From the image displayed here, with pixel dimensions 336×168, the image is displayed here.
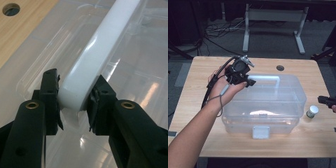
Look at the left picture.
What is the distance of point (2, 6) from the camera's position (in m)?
0.395

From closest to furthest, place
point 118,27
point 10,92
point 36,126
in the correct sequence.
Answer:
point 36,126, point 118,27, point 10,92

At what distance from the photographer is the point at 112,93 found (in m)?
0.088

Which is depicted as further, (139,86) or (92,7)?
(92,7)

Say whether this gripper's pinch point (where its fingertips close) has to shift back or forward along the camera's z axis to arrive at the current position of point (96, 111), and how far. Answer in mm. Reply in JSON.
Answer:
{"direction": "back", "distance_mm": 26}

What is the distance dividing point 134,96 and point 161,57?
0.123 metres

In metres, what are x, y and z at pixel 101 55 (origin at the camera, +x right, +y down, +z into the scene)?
(0.011, -0.019, 0.104)

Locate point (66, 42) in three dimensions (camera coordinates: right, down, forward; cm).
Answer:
(-4.3, -10.3, 37.5)

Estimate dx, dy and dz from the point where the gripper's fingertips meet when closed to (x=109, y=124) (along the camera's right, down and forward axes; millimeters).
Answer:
(23, 15, -24)

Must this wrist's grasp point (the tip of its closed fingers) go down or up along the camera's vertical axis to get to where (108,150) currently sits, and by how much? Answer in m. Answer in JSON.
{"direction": "down", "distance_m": 0.117}

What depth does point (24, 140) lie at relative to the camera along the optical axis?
54 millimetres

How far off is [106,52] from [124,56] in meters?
0.285

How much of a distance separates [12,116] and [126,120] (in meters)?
0.281

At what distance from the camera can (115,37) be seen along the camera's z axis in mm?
114

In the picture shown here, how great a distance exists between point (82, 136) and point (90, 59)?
0.229 m

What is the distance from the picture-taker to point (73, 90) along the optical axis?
0.304 ft

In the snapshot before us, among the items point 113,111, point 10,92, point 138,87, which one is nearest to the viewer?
point 113,111

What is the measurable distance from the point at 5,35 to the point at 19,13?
8.0 centimetres

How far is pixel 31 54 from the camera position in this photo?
35.1 centimetres

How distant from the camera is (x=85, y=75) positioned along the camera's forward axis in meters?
0.097

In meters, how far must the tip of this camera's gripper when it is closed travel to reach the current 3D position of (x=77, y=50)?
0.271

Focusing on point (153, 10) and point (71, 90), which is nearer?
point (71, 90)

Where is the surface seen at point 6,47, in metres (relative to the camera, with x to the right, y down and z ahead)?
(-0.191, -0.089, 0.348)

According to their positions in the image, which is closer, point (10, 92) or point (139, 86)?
point (10, 92)

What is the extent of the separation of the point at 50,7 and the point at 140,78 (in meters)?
0.301

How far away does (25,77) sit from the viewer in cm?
32.7

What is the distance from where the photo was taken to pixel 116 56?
37.4cm
